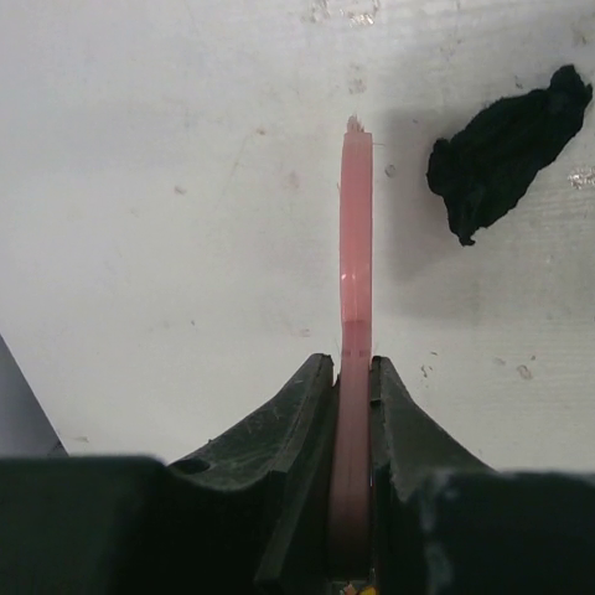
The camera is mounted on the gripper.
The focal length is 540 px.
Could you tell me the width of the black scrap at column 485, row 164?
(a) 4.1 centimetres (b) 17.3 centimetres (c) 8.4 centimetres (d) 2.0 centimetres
a
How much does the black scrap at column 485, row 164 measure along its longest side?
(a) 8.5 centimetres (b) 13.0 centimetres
a
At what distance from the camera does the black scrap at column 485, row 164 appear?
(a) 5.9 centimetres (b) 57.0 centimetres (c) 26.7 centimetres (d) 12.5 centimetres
c
